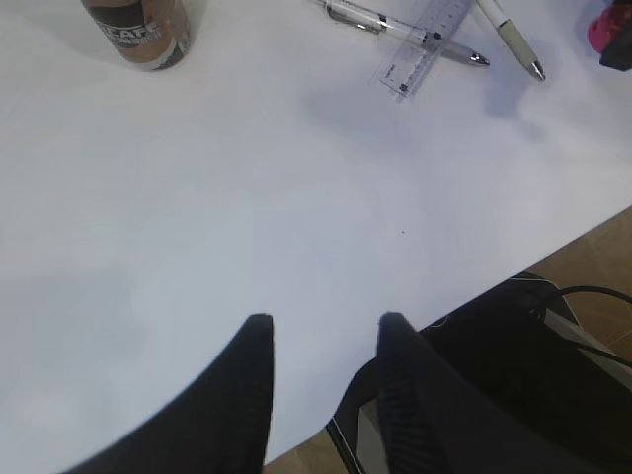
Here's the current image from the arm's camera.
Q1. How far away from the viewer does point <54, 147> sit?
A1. Roughly 36.8 centimetres

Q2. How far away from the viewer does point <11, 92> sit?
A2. Roughly 37.2 centimetres

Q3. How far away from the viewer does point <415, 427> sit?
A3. Roughly 8.2 centimetres

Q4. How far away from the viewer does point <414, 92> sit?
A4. Roughly 38.5 centimetres

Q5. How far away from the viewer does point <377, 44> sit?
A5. Roughly 38.8 centimetres

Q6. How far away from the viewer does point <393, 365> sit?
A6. Roughly 9.8 centimetres

